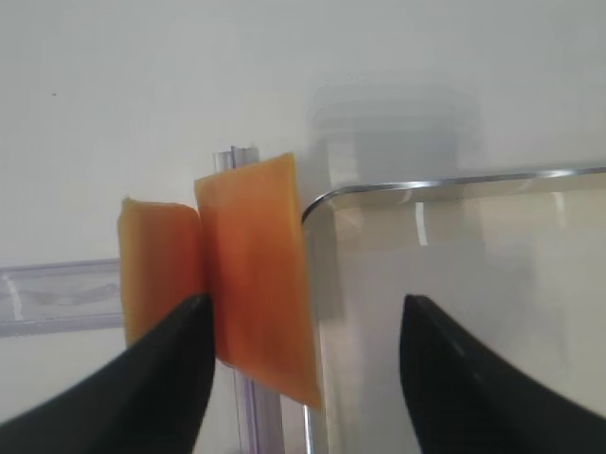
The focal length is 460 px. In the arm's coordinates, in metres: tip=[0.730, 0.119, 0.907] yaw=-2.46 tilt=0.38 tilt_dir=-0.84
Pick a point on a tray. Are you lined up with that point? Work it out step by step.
Tray: pixel (454, 183)
Spot straight below the gripper: (308, 289)
Error right in the picture ≈ 0.070 m
Error up in the picture ≈ 0.039 m
Picture right, in the arm's axes = (cos(yaw), sin(yaw)) = (cos(-2.46), sin(-2.46)) = (-0.777, -0.630)
Picture up, in the arm's axes = (-sin(yaw), cos(yaw)) = (0.630, -0.777)
Move = error right × picture right + error up × picture up = 0.070 × (-0.777, -0.630) + 0.039 × (0.630, -0.777) = (-0.030, -0.074) m
Goal = tip + move = (0.730, 0.119) + (-0.030, -0.074) = (0.700, 0.045) m
Length of the move = √((-0.030)² + (-0.074)²) = 0.080 m
Lined up (within 0.02 m)? 0.080 ≥ 0.02, so no
